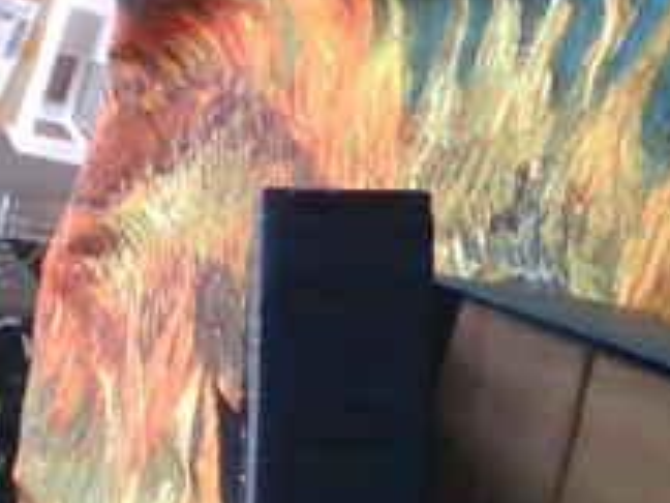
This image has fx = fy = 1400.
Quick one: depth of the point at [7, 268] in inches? 122.5 inches.
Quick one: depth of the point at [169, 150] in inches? 28.5 inches.
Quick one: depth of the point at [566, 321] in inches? 13.4 inches.
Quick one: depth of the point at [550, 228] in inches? 17.9 inches.
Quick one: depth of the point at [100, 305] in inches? 30.4 inches.
